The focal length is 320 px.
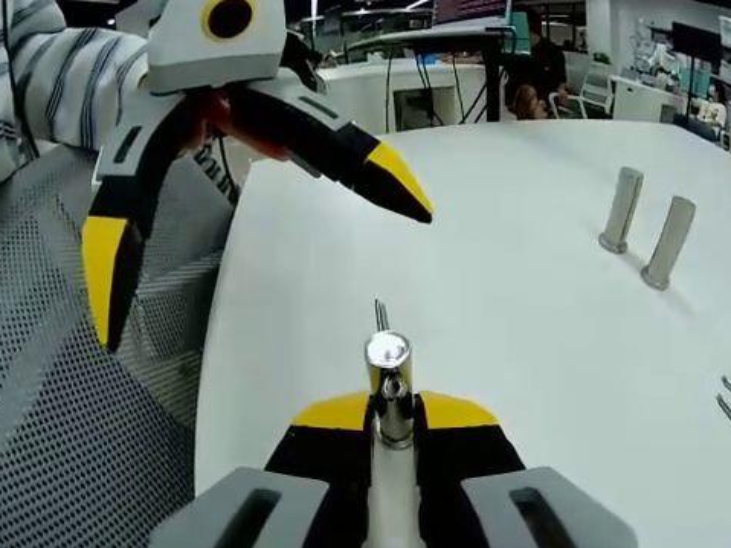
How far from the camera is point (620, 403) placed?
0.367 ft

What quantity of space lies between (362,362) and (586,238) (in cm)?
19.7

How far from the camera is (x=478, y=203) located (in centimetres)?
27.4

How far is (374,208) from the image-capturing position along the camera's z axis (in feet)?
0.942

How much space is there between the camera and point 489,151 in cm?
37.5

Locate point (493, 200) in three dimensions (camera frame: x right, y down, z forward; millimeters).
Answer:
(117, -66, 274)

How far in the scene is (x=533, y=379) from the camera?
0.449 ft

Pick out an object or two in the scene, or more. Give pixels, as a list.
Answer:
- mesh chair (54, 383)

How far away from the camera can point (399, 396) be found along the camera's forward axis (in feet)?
0.320

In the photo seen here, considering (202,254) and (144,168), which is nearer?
(144,168)

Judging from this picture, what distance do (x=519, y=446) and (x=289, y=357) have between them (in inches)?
4.83

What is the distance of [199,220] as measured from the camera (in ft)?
0.964

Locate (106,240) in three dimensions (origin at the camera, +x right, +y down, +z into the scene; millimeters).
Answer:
(-91, -10, 86)

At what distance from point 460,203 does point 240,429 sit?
24.4cm

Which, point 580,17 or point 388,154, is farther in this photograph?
point 580,17

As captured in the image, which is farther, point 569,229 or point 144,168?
point 569,229

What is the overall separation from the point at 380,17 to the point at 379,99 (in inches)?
161.49

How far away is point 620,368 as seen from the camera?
12.6 centimetres
